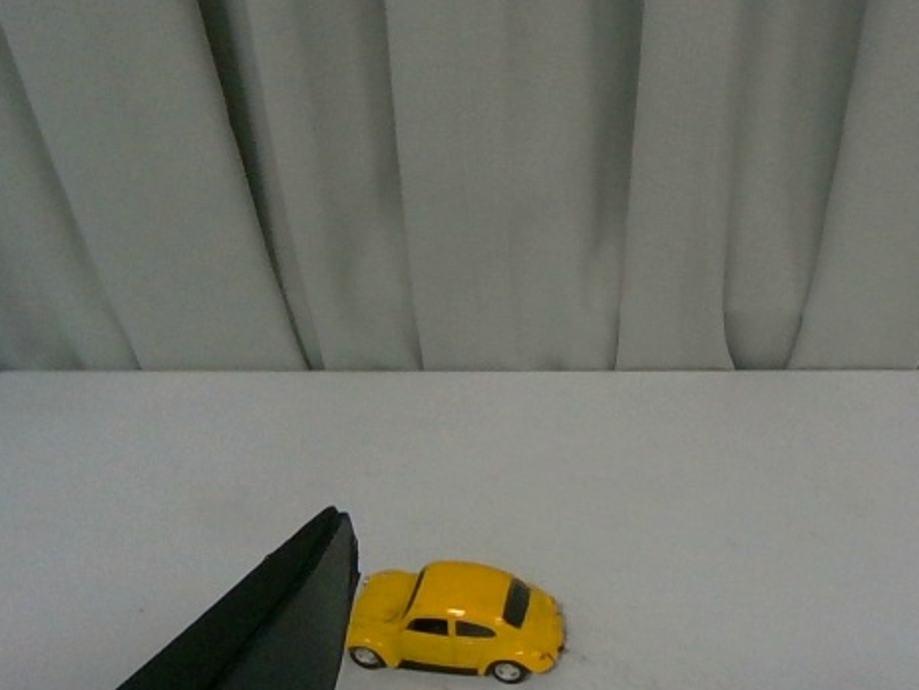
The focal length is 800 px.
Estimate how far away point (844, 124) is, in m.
0.474
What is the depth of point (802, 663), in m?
0.383
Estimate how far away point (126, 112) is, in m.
0.471
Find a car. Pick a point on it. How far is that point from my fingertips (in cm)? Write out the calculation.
Where the fingertips would meet: at (637, 513), depth ≈ 10.0 cm
Car: at (462, 615), depth ≈ 36.3 cm
Forward = object depth − fingertip depth = 36.3 − 10.0 = 26.3 cm
Right of the fingertips ≈ -6.0 cm
Down from the fingertips ≈ 10.6 cm
Total distance = √(forward² + right² + down²) = √(26.3² + (-6.0)² + 10.6²) = 29.0 cm
